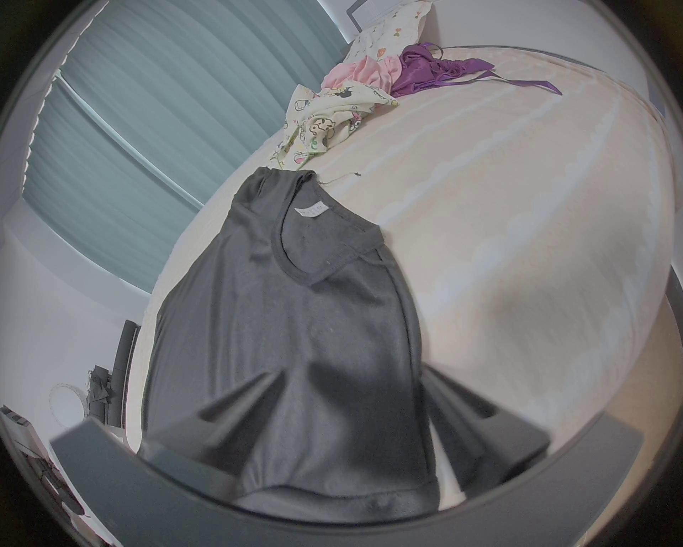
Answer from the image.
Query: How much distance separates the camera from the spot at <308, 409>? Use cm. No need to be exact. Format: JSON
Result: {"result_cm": 9}
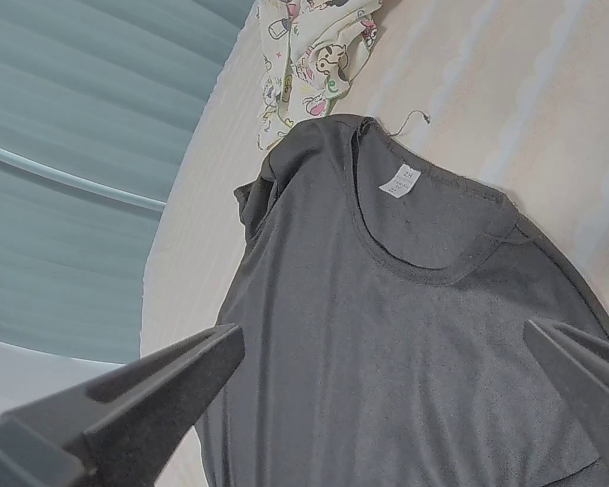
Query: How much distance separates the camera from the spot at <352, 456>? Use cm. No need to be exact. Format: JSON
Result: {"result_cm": 24}
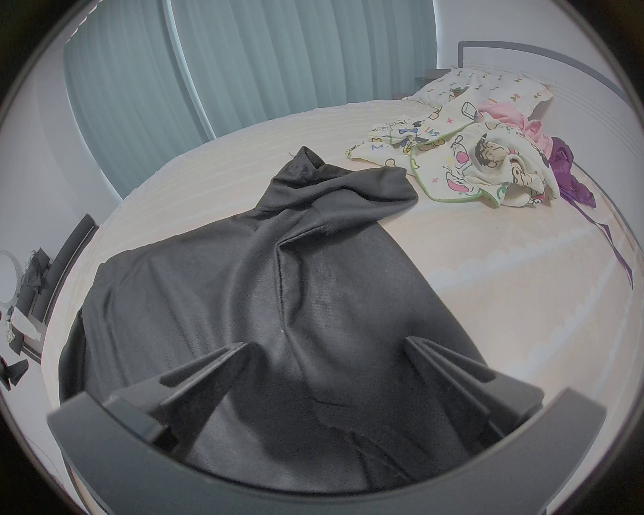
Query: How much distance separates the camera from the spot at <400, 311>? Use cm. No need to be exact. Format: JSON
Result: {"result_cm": 9}
